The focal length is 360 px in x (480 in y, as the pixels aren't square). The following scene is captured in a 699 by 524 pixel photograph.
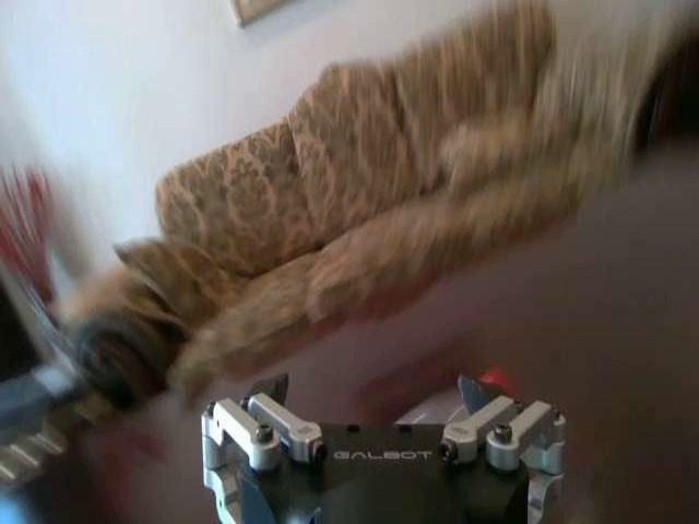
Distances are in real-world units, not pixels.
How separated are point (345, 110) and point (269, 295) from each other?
0.818 meters

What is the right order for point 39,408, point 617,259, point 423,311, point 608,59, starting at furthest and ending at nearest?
point 39,408, point 608,59, point 423,311, point 617,259

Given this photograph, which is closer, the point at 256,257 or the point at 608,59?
the point at 608,59

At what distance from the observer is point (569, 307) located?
1.649 feet

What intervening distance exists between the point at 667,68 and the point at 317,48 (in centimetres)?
152.9

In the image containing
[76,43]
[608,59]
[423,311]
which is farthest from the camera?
[76,43]

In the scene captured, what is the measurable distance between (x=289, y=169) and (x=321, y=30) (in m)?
0.651

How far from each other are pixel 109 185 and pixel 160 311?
1.146 m

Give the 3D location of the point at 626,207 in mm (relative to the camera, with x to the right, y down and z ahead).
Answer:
(521, -89, 668)

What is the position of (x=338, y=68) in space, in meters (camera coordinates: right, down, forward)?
(-0.075, -0.813, 1.902)

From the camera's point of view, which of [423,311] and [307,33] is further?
[307,33]

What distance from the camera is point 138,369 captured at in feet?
4.173

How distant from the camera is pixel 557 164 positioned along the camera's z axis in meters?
1.213

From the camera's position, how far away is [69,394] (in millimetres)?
1380

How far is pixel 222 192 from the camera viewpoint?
178.5 centimetres

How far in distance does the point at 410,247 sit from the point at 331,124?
80.4 cm

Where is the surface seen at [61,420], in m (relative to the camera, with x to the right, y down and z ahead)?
(-1.159, 0.451, 1.409)

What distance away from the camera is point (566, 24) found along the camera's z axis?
1917 millimetres

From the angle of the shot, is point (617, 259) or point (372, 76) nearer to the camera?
point (617, 259)

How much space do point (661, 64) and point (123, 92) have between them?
242.5 cm

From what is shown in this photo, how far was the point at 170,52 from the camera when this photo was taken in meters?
1.954

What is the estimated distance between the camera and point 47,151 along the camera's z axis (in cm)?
204.3

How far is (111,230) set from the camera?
7.030 ft
